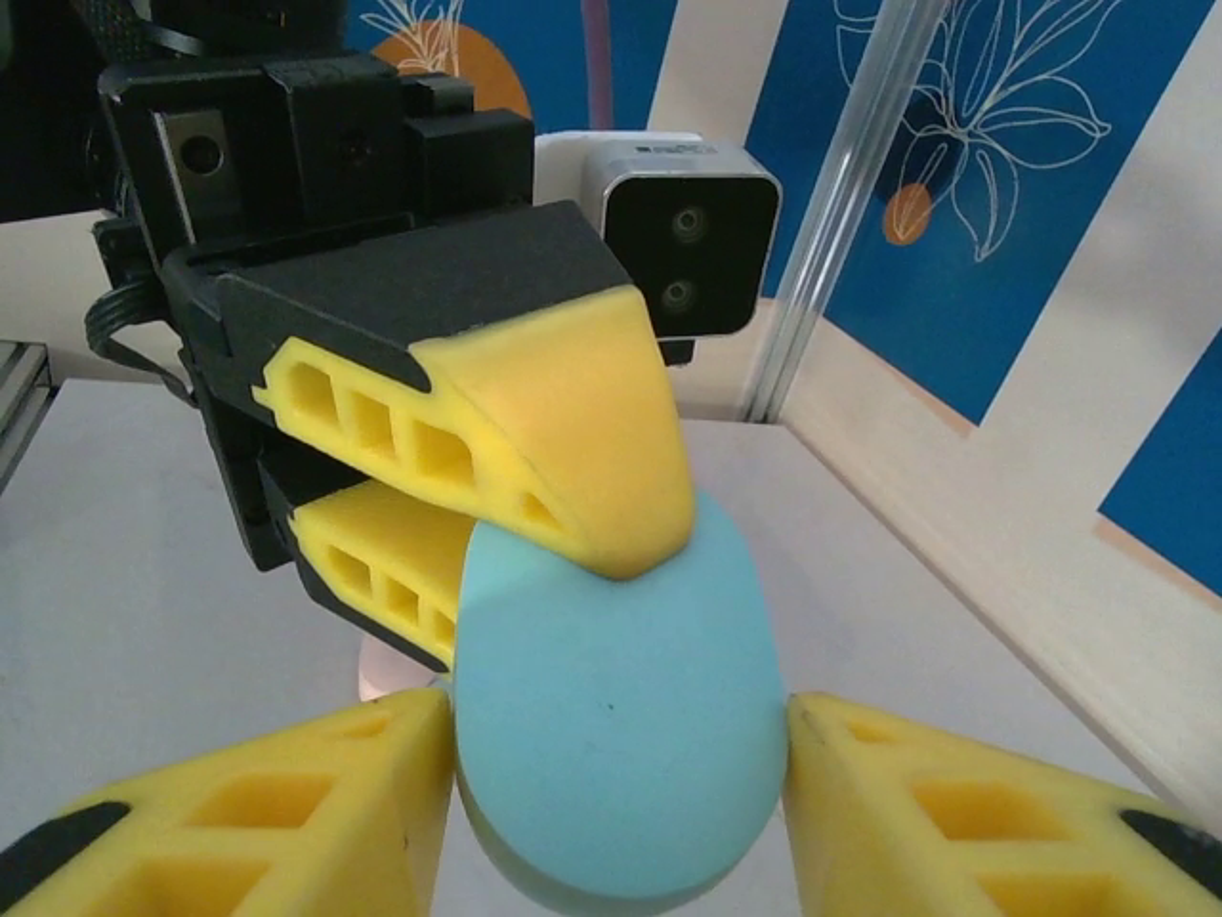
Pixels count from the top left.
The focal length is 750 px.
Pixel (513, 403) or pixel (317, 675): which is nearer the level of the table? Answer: pixel (317, 675)
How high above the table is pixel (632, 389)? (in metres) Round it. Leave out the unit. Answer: 0.30
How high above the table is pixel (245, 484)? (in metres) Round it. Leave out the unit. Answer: 0.25
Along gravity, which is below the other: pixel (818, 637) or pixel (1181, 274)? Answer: pixel (818, 637)
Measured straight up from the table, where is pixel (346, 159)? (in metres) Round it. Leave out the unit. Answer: 0.31
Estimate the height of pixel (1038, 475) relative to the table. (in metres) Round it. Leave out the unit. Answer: 0.12
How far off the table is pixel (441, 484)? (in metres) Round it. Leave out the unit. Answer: 0.28
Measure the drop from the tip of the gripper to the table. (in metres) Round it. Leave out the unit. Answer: 0.26
